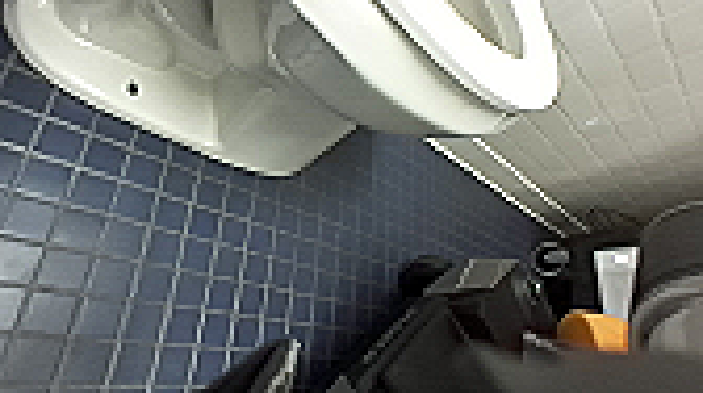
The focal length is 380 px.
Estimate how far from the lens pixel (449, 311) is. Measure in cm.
63.2 cm.

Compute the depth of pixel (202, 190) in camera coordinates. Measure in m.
0.627 m.

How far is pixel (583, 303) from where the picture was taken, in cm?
140.0 cm.

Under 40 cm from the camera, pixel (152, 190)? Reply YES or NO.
NO.

